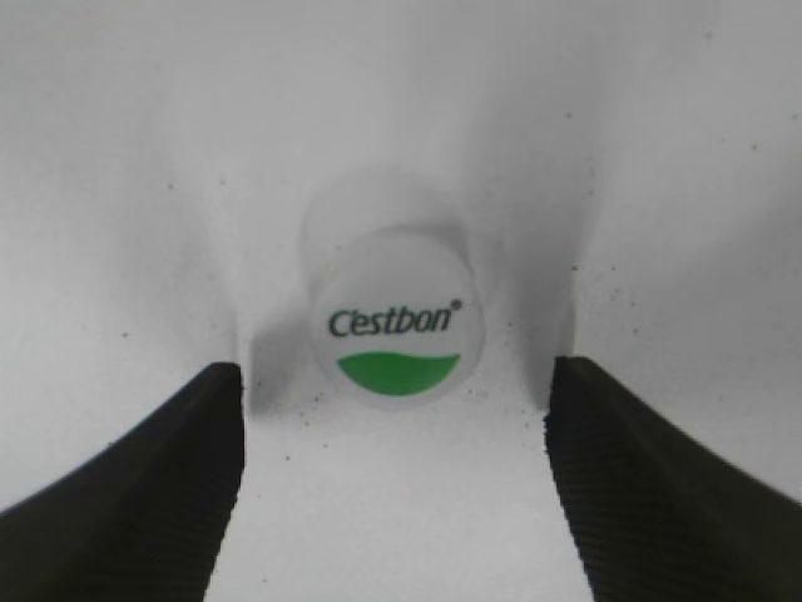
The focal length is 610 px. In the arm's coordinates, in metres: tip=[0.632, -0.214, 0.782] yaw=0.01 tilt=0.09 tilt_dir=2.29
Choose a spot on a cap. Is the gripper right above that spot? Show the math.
Cap: at (391, 325)
Going straight down, the gripper lands at: (398, 407)
Offset right in the image ≈ 0.000 m
Offset up in the image ≈ 0.024 m
Image right, in the arm's axes = (cos(yaw), sin(yaw)) = (cos(0.01), sin(0.01)) = (1.000, 0.010)
Image up, in the arm's axes = (-sin(yaw), cos(yaw)) = (-0.010, 1.000)
Move = offset right × image right + offset up × image up = 0.000 × (1.000, 0.010) + 0.024 × (-0.010, 1.000) = (0.000, 0.024) m
Goal = tip + move = (0.632, -0.214) + (0.000, 0.024) = (0.632, -0.190) m
Length of the move = √(0.000² + 0.024²) = 0.024 m
Lined up (within 0.02 m)? 0.024 ≥ 0.02, so no
